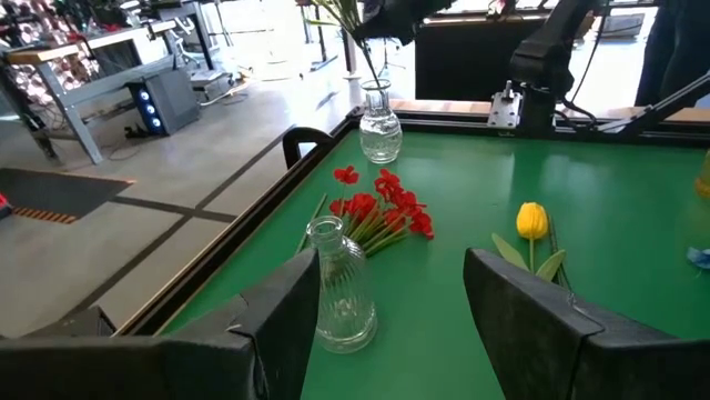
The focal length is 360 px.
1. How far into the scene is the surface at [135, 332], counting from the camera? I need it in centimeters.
That's 37.4 cm.
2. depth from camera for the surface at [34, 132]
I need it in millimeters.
I'd say 3029 mm.
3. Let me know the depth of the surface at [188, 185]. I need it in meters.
Maybe 2.422 m.
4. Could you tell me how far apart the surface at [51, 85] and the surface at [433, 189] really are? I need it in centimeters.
Just about 315.0 cm.
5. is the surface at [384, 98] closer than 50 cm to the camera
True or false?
false
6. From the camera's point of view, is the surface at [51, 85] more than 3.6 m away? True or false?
false
